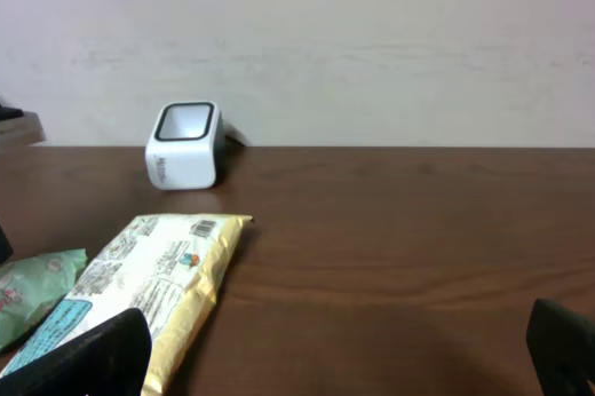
[request] Please report the distance between the lens and the green packet. Use a full sentence.
[reply] Relative to the camera, the green packet sits at a depth of 28.7 cm.
[request] How far to the side of the end effector does the green packet lie? Use a full sentence.
[reply] Lining my fingers up with the green packet takes a sideways move of 24.8 cm to the left.
